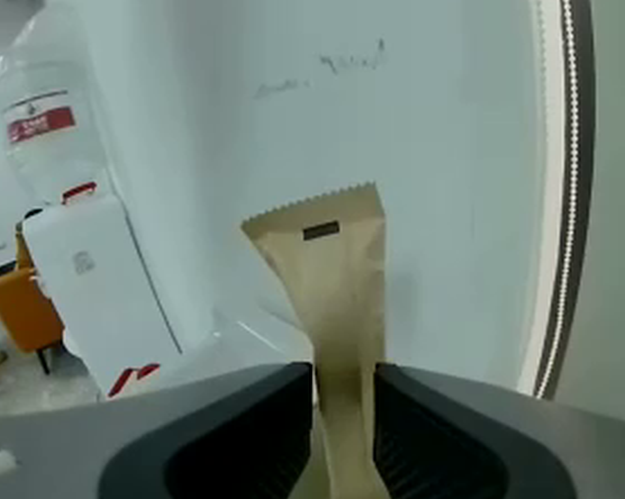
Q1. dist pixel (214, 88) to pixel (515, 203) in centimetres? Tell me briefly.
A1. Best guess: 23.6 centimeters.

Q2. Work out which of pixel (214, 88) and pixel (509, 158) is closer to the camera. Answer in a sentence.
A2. The nearer one is pixel (509, 158).

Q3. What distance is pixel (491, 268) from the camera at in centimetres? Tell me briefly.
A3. Looks like 15.7 centimeters.

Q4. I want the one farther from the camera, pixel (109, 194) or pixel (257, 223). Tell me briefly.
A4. pixel (109, 194)

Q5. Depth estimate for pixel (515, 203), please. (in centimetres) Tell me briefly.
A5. Roughly 14.3 centimeters.

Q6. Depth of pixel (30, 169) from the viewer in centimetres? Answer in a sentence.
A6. Pixel (30, 169) sits about 78.1 centimeters away.

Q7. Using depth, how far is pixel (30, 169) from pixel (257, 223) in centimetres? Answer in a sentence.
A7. That's roughly 102.8 centimeters.

